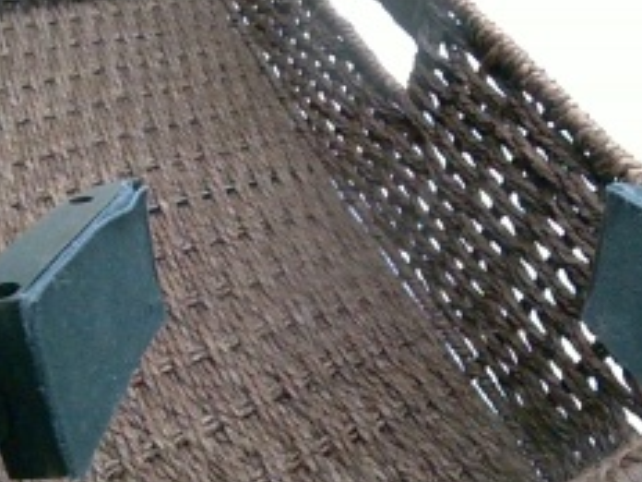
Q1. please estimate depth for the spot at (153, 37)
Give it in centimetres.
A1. 35.3

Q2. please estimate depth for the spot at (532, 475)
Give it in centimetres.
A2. 21.5

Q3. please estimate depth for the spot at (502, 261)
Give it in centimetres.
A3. 20.5

